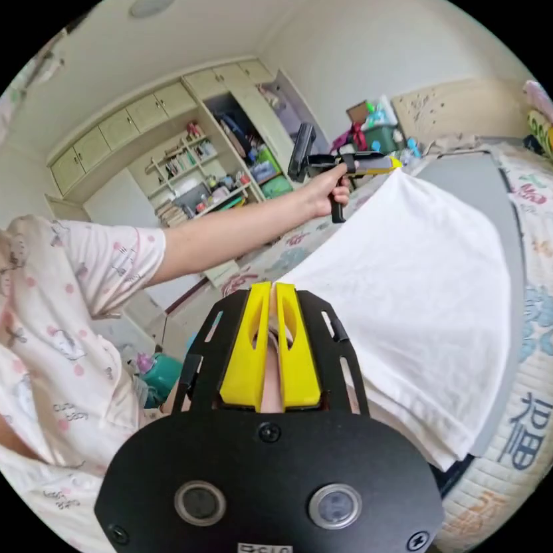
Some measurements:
Query: the point at (x=193, y=195) further than 5 m from cam
Result: No.
Query: distance from camera to the point at (x=135, y=161)? Tell me briefly.
Result: Measured from the camera, the point at (x=135, y=161) is 2.55 m away.
Query: Where along the depth axis is the point at (x=320, y=339), counting from the camera? Tell me briefly.
Result: In this image, the depth of the point at (x=320, y=339) is roughly 0.08 m.
Query: is the camera less than 2 m away from the point at (x=145, y=149)
Result: No.
